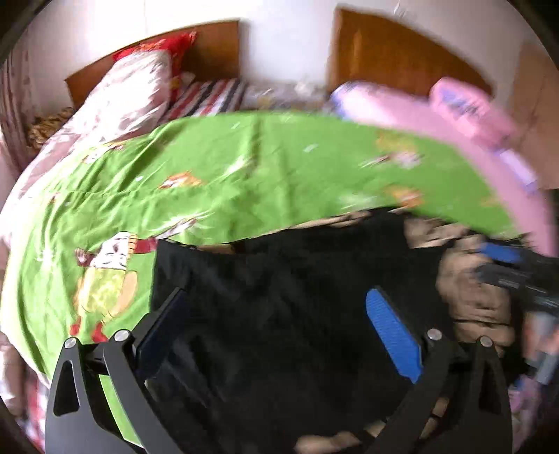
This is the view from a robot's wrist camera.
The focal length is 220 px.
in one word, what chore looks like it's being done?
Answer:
folding
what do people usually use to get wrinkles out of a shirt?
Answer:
an iron
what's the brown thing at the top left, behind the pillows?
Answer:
it's a wooden headboard.
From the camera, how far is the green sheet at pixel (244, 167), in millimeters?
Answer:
283
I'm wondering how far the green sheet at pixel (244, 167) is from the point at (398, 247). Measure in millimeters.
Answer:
215
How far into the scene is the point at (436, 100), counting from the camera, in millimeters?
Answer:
1019
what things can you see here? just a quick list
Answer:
dark garment, green printed sheet, pillows, wooden headboards, gripper fingers
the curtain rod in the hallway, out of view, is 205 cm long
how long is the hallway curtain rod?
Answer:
205 cm
